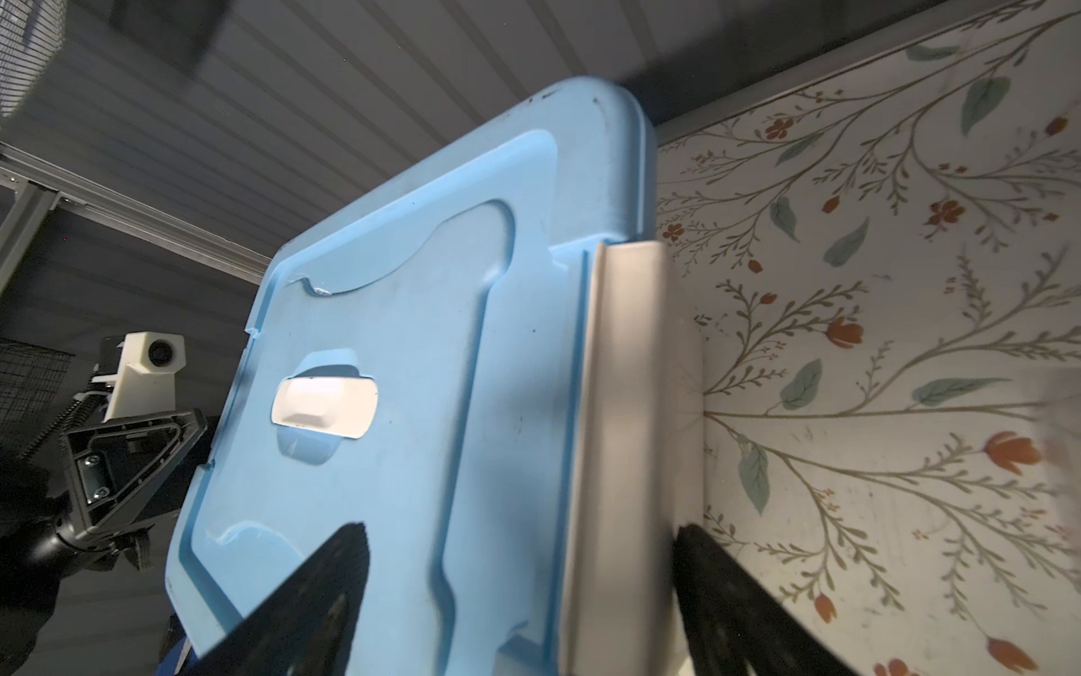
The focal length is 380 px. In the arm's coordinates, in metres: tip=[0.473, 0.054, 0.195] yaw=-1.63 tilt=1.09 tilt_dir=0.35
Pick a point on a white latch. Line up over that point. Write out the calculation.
White latch: at (626, 409)
Where the gripper would land: (518, 545)
Error right in the image: about 0.031 m
Error up in the image: about 0.027 m
Image right, in the arm's axes = (cos(yaw), sin(yaw)) = (cos(-1.63), sin(-1.63)) = (-0.059, -0.998)
Image up, in the arm's axes = (-sin(yaw), cos(yaw)) = (0.998, -0.059)
Move = error right * image right + error up * image up = 0.031 * (-0.059, -0.998) + 0.027 * (0.998, -0.059) = (0.025, -0.033) m
New position = tip + move = (0.473, 0.054) + (0.025, -0.033) = (0.498, 0.021) m
Distance to move = sqrt(0.025^2 + (-0.033)^2) = 0.041 m
Lined up before the move (within 0.02 m)? 0.041 >= 0.02, so no
